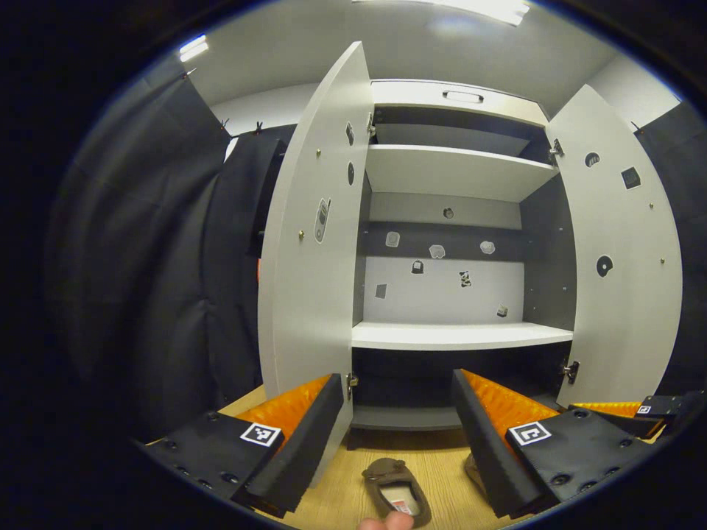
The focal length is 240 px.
Question: I want to know how far pixel (408, 193) is from the camera. A rough figure will do. Reply in plain English.
Answer: That's 78 centimeters.

Question: how much deeper in the frame is pixel (464, 163) than pixel (340, 135)
A rough figure will do. Reply in plain English.
Answer: 22 centimeters farther.

Question: Which is nearer to us in this shot, pixel (471, 277) or pixel (330, 311)? Reply in plain English.
Answer: Pixel (330, 311) is in front.

Question: Distance of pixel (417, 313) from the lens? A rough figure will do. Reply in plain English.
Answer: Its depth is about 76 centimeters.

Question: How far does pixel (383, 308) lie from the point of view of this shot? A rough figure will do. Reply in plain English.
Answer: Around 78 centimeters.

Question: Distance between pixel (408, 193) and pixel (330, 311) please
A rough figure will do. Reply in plain English.
Answer: My estimate is 62 centimeters.

